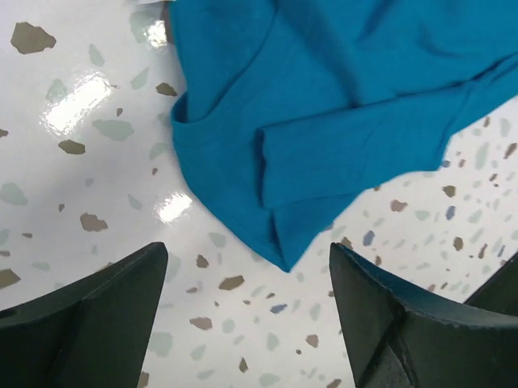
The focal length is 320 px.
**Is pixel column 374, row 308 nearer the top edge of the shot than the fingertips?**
no

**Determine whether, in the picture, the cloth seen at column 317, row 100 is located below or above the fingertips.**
above

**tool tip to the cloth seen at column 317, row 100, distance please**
approximately 0.130 meters

